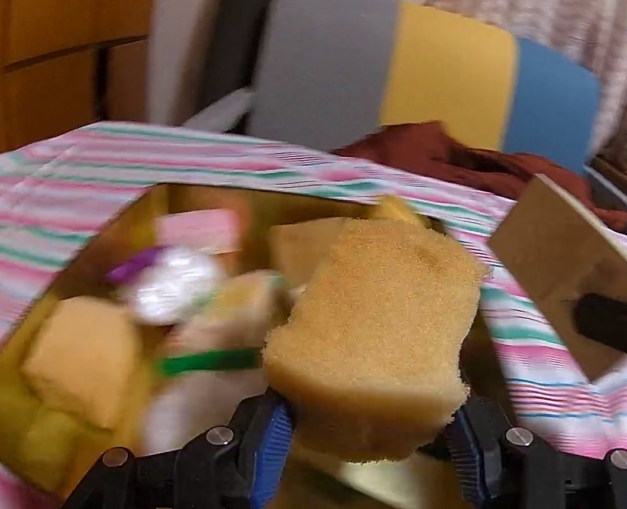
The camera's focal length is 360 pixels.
Looking through the camera, the surface at (559,12) is about 87.9 cm away.
From the camera's viewpoint, the closer of the surface at (230,349) and the surface at (619,23) is the surface at (230,349).
In this photo, of the surface at (103,263) and the surface at (582,125), the more distant one is the surface at (582,125).
As the crow flies, the surface at (420,98) to the surface at (230,349) is 96.8 cm.
By my estimate, the surface at (296,424) is 10.3 cm from the camera.
Measured from the camera, the surface at (420,98) is 93.7 cm away.
